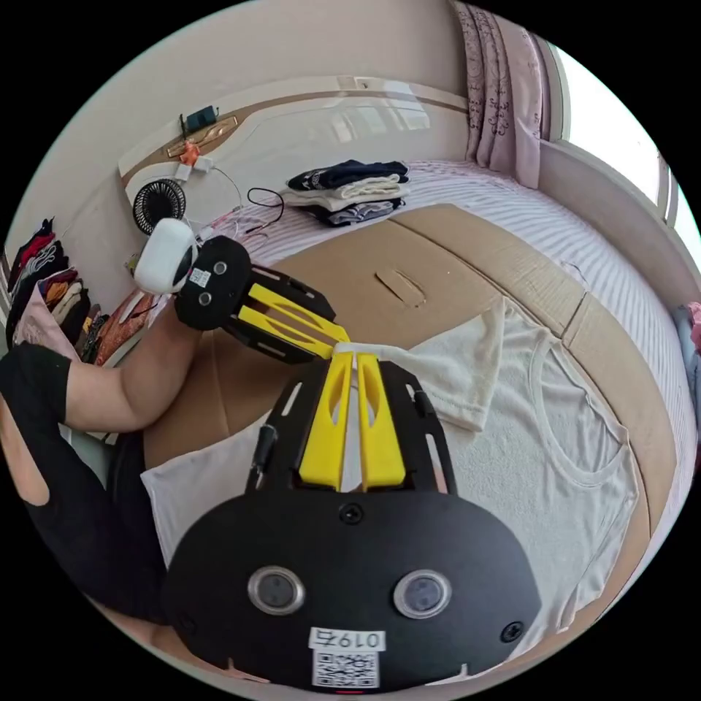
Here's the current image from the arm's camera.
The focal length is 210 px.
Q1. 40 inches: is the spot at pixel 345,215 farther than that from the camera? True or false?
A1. false

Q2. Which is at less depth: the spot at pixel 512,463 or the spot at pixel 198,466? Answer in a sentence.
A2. Measured from the camera, the closer of the spot at pixel 512,463 and the spot at pixel 198,466 is the spot at pixel 512,463.

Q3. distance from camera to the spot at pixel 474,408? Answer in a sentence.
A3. The spot at pixel 474,408 appears at a camera distance of 10.4 inches.

